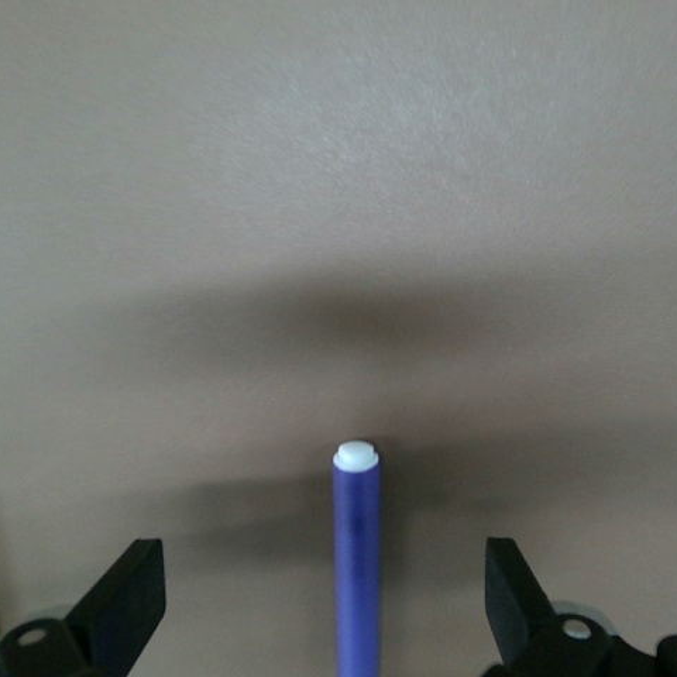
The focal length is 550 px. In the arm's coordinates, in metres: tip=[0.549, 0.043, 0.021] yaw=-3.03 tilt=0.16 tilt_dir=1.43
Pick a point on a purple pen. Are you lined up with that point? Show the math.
Purple pen: pixel (357, 464)
Where the gripper would land: (332, 508)
Error right in the picture ≈ 0.009 m
Error up in the picture ≈ 0.018 m
Picture right, in the arm's axes = (cos(yaw), sin(yaw)) = (cos(-3.03), sin(-3.03)) = (-0.994, -0.111)
Picture up, in the arm's axes = (-sin(yaw), cos(yaw)) = (0.111, -0.994)
Move = error right × picture right + error up × picture up = 0.009 × (-0.994, -0.111) + 0.018 × (0.111, -0.994) = (-0.007, -0.019) m
Goal = tip + move = (0.549, 0.043) + (-0.007, -0.019) = (0.542, 0.024) m
Distance to move = √((-0.007)² + (-0.019)²) = 0.02025 m
Lined up (within 0.02 m)? 0.02025 ≥ 0.02, so no
